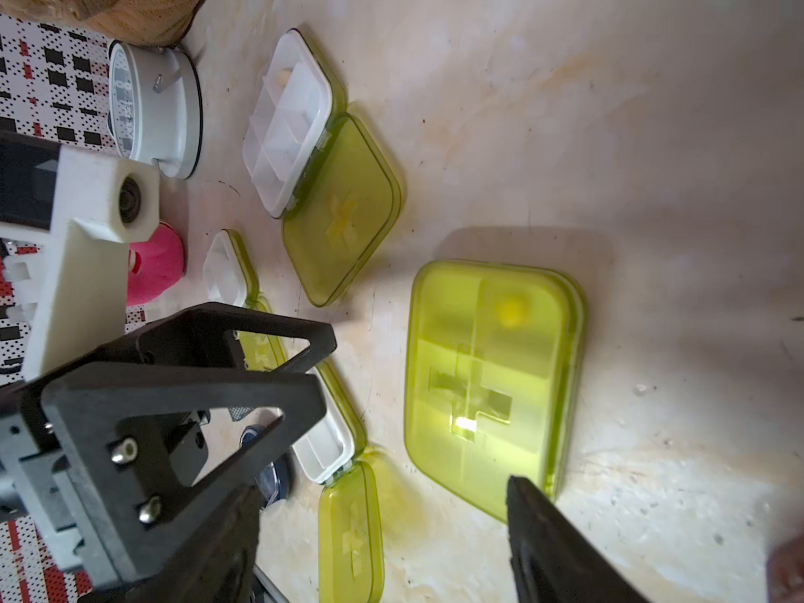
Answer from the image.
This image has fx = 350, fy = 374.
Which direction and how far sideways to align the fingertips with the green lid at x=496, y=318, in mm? 45mm right
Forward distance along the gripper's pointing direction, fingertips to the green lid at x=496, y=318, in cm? 5.8cm
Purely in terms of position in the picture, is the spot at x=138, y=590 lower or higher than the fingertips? lower
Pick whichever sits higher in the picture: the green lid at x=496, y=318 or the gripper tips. the green lid at x=496, y=318
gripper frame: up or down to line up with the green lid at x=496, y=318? up
